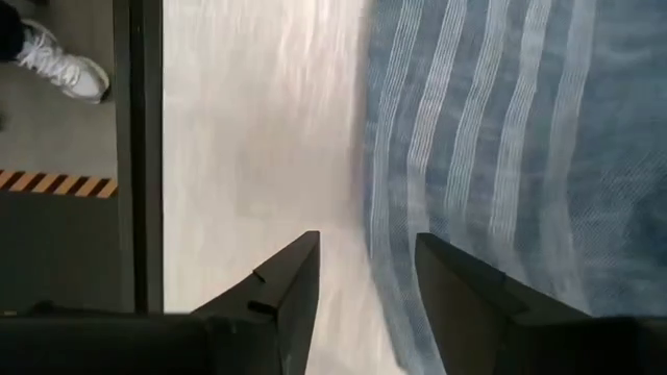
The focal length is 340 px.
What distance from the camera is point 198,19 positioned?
0.132 m

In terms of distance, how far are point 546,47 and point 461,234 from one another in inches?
3.17

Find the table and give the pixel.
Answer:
(261, 135)

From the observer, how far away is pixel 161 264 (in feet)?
0.490

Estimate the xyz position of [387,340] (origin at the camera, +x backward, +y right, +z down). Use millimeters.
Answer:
(-153, 24, 69)

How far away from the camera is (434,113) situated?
0.135 m

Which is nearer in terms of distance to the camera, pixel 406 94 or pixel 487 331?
pixel 487 331

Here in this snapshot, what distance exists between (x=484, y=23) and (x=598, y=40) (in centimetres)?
4.2

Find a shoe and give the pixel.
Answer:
(57, 63)

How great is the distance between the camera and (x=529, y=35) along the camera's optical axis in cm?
12.9

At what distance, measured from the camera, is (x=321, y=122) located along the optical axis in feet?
0.453

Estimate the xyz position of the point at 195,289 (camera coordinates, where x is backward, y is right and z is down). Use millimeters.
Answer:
(-150, -62, 45)

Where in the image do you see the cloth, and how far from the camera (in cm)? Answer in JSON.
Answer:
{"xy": [500, 156], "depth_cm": 13.6}

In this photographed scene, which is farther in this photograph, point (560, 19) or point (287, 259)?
point (560, 19)

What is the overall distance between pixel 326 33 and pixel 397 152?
0.179 ft

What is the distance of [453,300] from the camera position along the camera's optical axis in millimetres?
79

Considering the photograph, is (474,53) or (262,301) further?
(474,53)

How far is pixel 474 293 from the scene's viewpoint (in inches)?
2.70

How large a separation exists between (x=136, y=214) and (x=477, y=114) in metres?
0.148

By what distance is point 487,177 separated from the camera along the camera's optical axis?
0.451 ft
